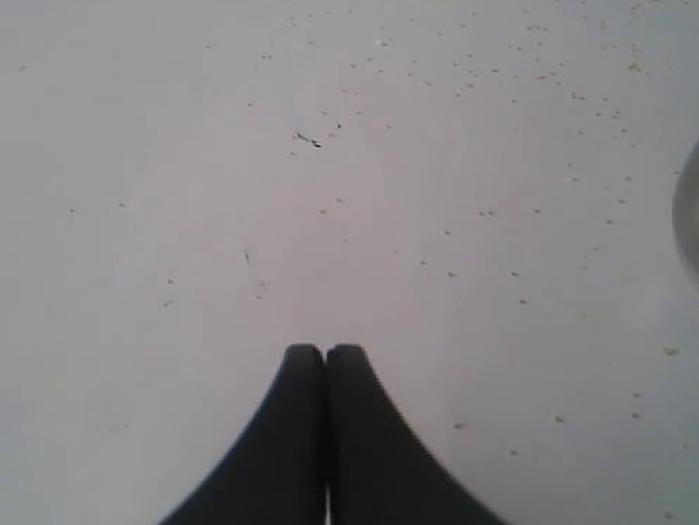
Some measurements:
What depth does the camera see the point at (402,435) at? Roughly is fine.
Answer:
4 inches
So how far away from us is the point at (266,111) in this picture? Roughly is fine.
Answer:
13 inches
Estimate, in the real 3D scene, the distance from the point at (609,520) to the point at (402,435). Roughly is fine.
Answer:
6 inches
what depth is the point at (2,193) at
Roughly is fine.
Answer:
12 inches
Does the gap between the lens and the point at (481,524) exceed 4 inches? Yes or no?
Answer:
No
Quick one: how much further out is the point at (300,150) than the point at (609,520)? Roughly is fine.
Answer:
4 inches
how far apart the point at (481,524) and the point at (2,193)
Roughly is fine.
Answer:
11 inches
